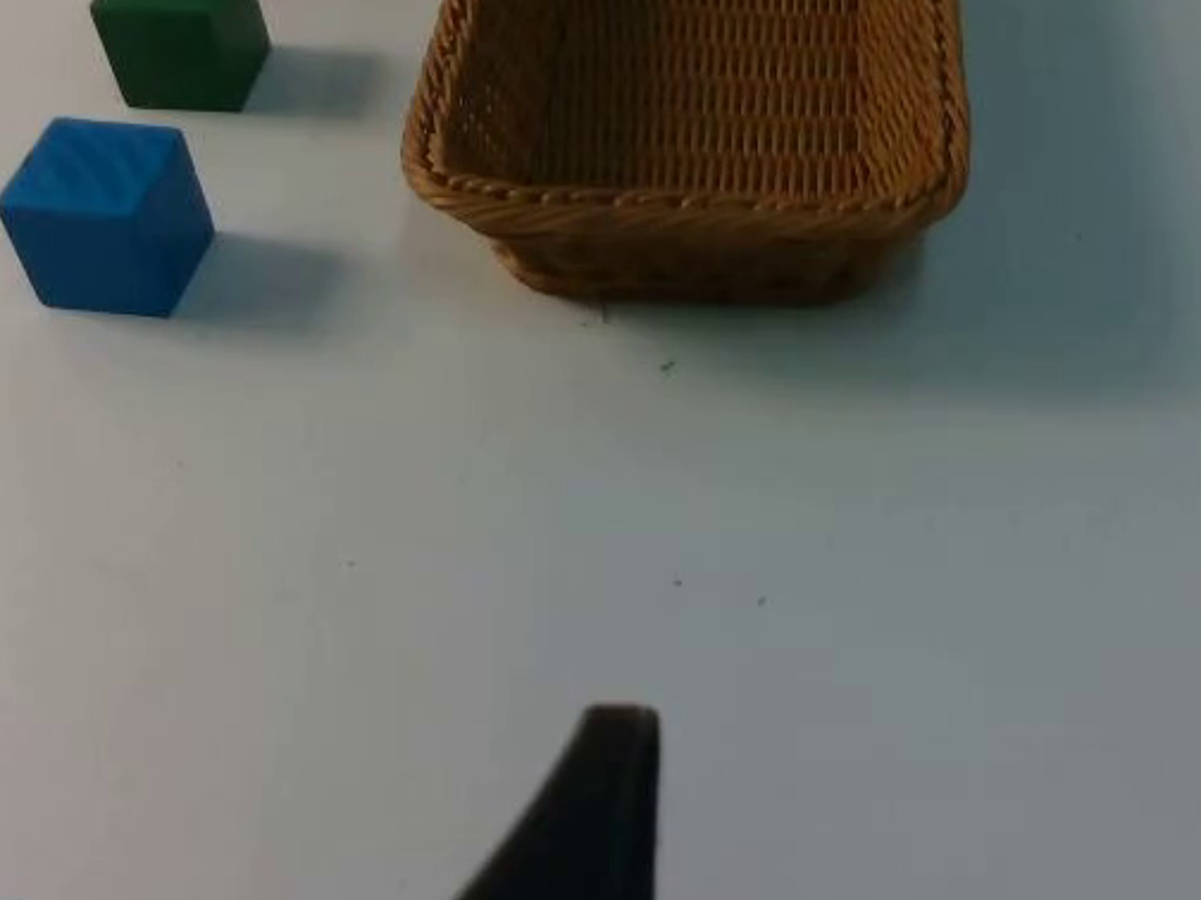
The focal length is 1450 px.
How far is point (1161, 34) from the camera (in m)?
0.654
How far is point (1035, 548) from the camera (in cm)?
47.1
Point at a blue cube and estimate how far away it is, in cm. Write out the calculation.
Location: (103, 208)
Opposite edges: (97, 311), (114, 124)
Size in the image = √((114 - 97)² + (311 - 124)²) = 188 px
Actual size ≈ 6.8 cm
Distance from the camera = focal length × actual size / size in the image = 1450 × 6.8 / 188 = 52.4 cm
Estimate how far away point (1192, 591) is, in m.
0.460
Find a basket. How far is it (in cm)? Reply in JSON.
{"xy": [689, 96], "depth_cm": 61.5}
